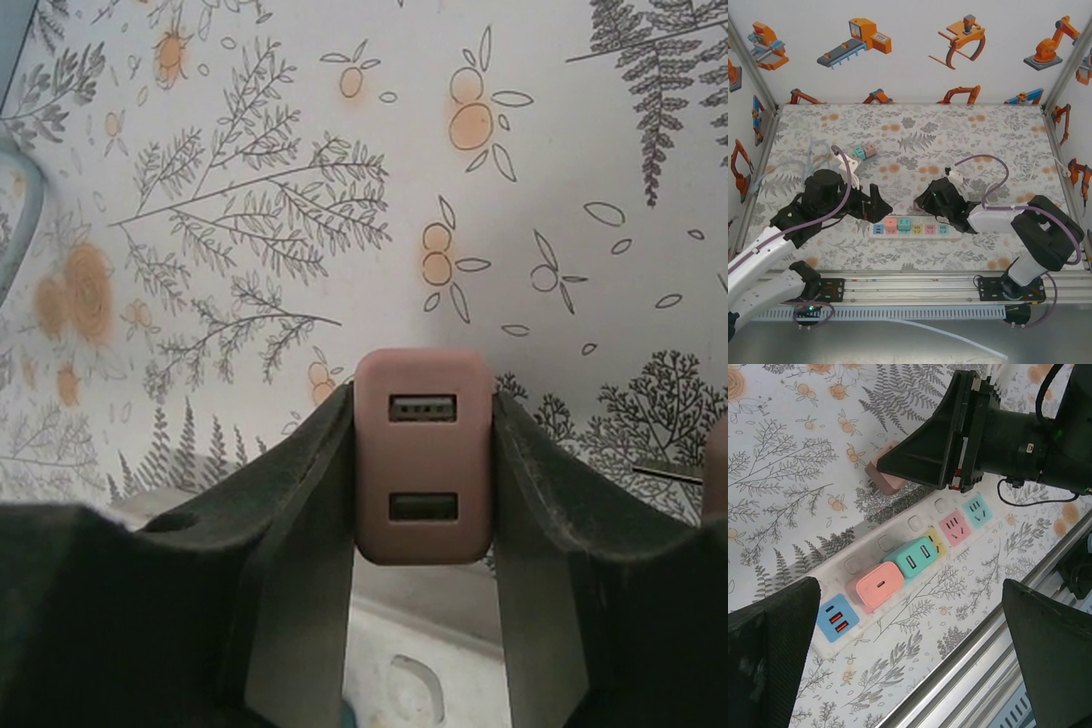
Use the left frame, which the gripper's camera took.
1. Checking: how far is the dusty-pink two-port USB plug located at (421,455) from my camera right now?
4.8 in
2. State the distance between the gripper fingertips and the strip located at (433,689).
2.7 in
